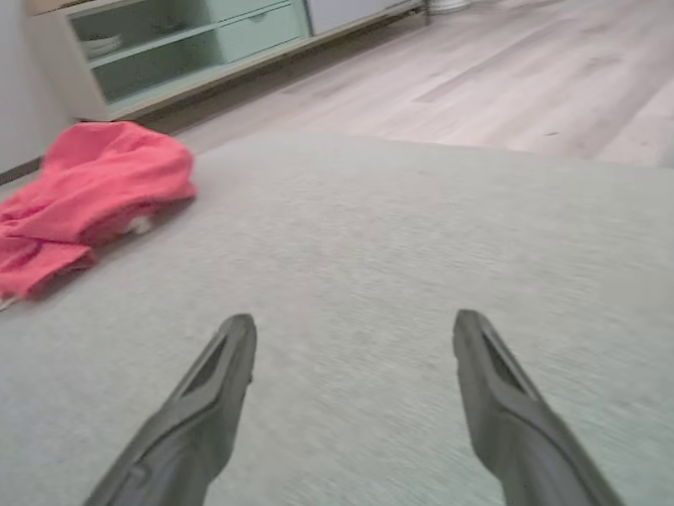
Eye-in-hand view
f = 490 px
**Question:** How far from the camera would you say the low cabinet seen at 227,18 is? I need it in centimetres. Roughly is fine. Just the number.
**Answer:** 201

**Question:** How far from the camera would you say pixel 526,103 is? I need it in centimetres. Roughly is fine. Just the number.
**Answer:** 153

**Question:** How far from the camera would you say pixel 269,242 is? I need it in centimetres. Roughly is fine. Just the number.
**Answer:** 31

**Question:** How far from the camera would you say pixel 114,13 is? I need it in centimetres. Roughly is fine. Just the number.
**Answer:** 183

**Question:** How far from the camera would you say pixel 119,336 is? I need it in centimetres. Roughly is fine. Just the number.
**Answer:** 27

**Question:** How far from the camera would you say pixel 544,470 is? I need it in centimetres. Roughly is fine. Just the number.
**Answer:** 7

